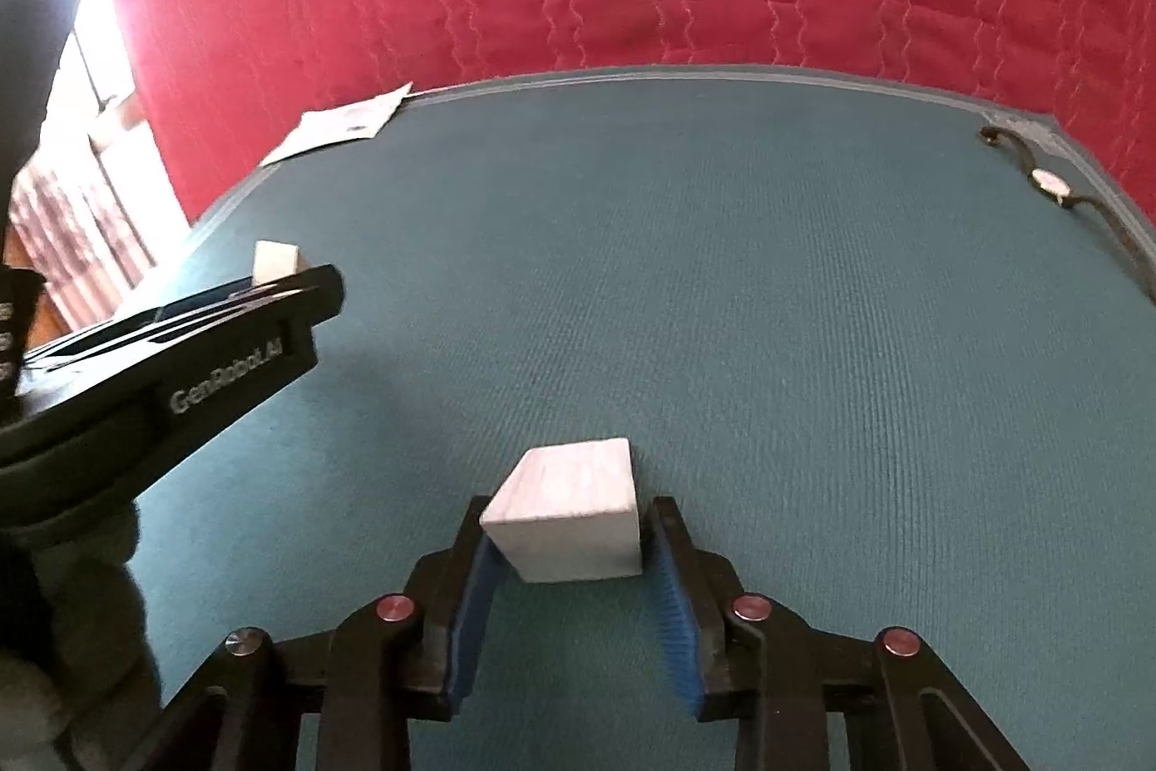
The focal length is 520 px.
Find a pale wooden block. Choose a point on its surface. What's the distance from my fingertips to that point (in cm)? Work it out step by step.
Where the fingertips would meet: at (570, 518), depth ~ 12.9 cm
Pale wooden block: at (560, 520), depth ~ 9.5 cm
Ahead = object depth - fingertip depth = 9.5 - 12.9 = -3.4 cm
Right of the fingertips ~ -0.2 cm
Down from the fingertips ~ -0.9 cm
Distance = sqrt(ahead**2 + right**2 + down**2) = sqrt((-3.4)**2 + (-0.2)**2 + (-0.9)**2) = 3.5 cm
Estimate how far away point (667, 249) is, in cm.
20.3
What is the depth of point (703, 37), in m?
0.36
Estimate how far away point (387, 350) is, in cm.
19.2
